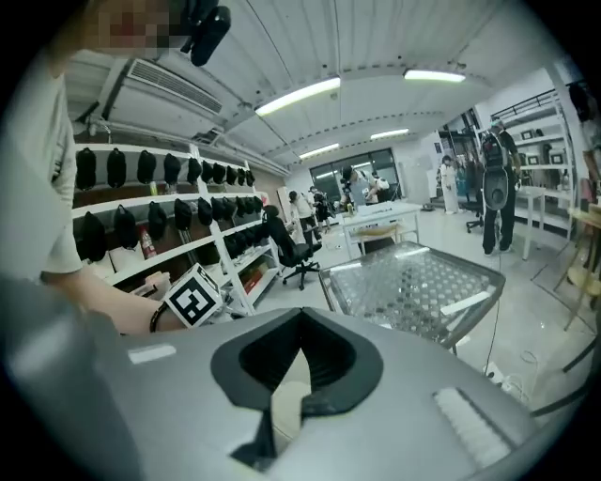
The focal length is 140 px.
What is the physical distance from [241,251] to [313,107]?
110.41 inches

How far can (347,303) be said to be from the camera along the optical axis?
455 millimetres

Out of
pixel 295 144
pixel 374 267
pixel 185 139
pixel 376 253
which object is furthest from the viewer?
pixel 295 144

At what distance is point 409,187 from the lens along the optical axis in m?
3.948

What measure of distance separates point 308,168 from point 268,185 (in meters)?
1.657

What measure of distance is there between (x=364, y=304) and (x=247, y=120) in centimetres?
270.6

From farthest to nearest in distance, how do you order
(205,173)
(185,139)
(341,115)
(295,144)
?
(295,144) > (341,115) > (185,139) > (205,173)

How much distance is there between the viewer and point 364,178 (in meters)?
1.773

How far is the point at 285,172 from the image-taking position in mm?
4522

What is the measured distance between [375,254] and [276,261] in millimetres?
1764

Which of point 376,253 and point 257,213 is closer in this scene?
point 376,253

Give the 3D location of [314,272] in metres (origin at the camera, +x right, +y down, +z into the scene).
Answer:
(0.180, 0.530, 2.154)

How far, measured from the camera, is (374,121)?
277.9 cm

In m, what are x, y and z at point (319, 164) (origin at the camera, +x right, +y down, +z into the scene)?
(0.604, -2.592, 4.615)

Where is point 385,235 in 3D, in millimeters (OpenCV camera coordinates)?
(757, -32, 1186)

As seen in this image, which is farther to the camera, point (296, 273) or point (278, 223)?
point (296, 273)

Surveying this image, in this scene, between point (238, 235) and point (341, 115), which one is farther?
point (341, 115)

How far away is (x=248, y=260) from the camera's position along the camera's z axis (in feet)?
5.284

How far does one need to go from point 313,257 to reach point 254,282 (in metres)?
1.301

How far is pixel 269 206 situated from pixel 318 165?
384.8 centimetres

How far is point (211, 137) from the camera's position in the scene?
175.4 cm

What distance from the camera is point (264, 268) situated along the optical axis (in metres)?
2.186

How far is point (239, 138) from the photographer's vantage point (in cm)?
247.8
